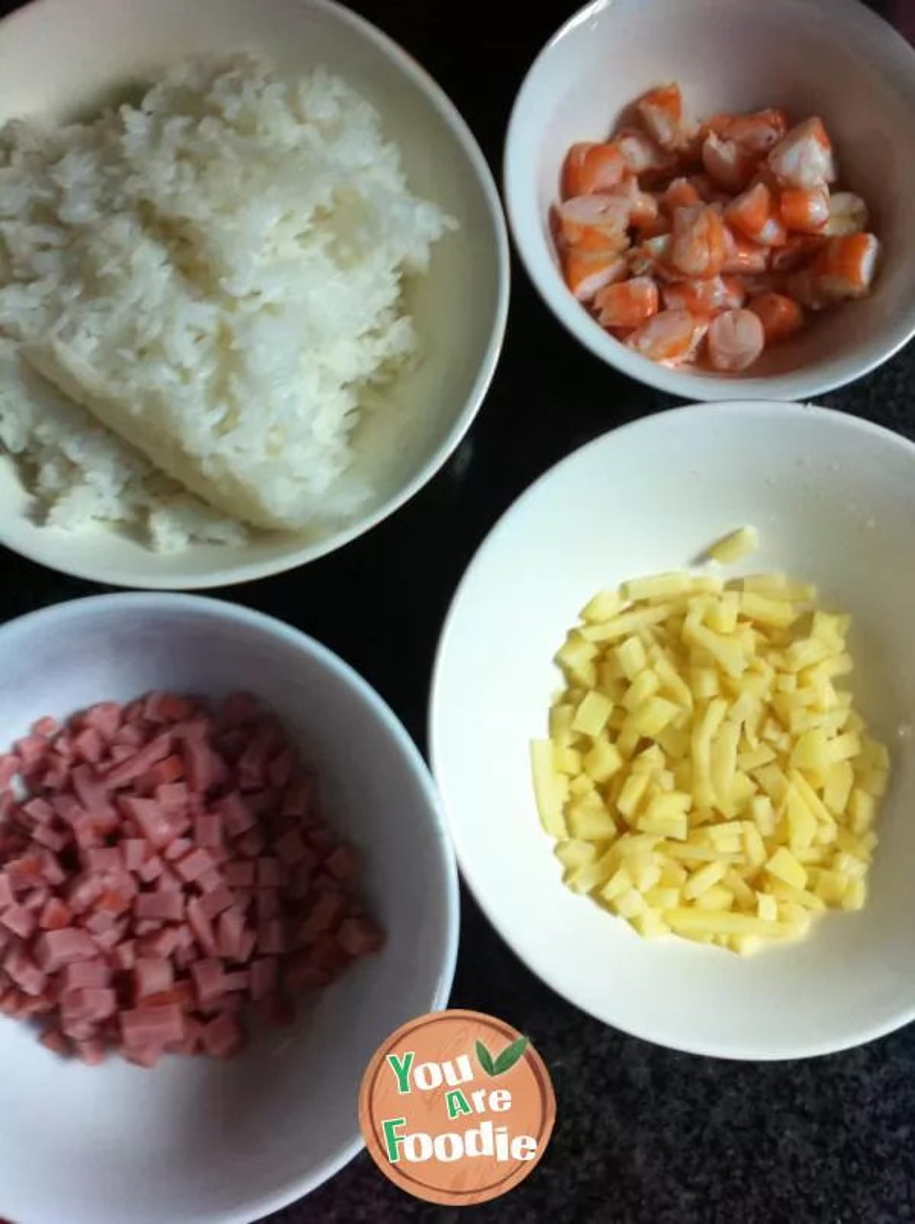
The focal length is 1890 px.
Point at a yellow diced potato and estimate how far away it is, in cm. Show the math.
Pixel: (723, 924)
Edge pixels: (665, 918), (787, 930)
Span in pixels = √((787 - 665)² + (930 - 918)²) = 123 px
Physical span ≈ 3.4 cm
Distance from the camera = focal length × physical span / span in pixels = 1890 × 3.4 / 123 = 52.2 cm
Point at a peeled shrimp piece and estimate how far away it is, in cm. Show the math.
Pixel: (668, 337)
Edge pixels: (627, 345), (706, 328)
Span in pixels = √((706 - 627)² + (345 - 328)²) = 81 px
Physical span ≈ 2.4 cm
Distance from the camera = focal length × physical span / span in pixels = 1890 × 2.4 / 81 = 56.0 cm
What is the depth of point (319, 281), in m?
0.516
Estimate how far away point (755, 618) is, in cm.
55.1
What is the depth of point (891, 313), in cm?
54.8
